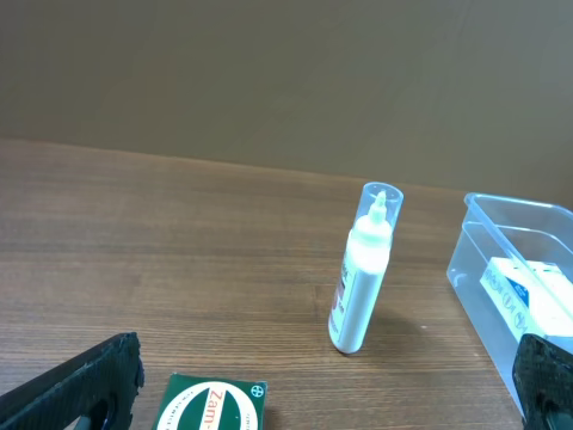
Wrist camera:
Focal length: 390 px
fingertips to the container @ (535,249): 0.397 m.
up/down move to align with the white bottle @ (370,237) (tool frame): Down 0.062 m.
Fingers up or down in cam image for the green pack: Down.
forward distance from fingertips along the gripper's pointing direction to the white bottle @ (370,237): 0.170 m.
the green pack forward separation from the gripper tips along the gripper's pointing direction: 0.084 m.
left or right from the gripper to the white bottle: Right.
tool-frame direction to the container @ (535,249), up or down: Down.
